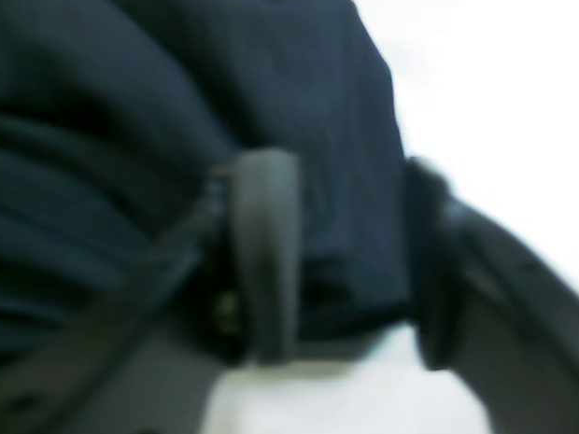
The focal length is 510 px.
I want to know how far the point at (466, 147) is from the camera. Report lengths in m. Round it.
It's roughly 0.22 metres from the lens.

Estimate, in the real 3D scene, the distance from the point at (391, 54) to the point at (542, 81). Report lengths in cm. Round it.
It's about 7 centimetres.

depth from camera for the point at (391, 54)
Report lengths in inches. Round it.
It's about 9 inches away.

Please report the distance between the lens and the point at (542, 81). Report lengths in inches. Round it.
9 inches from the camera.

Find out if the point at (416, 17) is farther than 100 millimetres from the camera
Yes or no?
Yes.

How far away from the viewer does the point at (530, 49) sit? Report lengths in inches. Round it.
The camera is 9 inches from the point at (530, 49).

